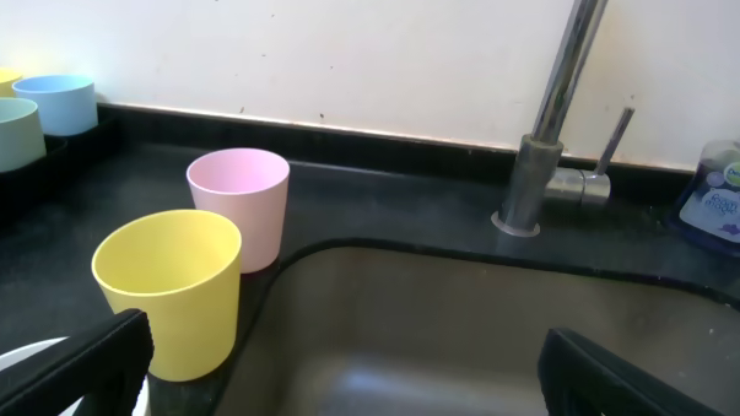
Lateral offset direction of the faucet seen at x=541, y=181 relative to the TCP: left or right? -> Right.
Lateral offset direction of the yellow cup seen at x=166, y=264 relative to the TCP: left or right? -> Left.
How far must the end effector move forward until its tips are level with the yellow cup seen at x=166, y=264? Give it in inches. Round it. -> About 5in.
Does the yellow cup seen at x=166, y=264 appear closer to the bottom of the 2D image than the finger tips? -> No.
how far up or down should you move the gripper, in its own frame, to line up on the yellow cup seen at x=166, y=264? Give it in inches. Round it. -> 3in down.
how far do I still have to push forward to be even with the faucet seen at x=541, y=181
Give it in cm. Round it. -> About 27cm.
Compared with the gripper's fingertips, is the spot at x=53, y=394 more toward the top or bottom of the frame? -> Bottom.
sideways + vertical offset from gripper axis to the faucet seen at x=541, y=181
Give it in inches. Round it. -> 7in right / 3in down.
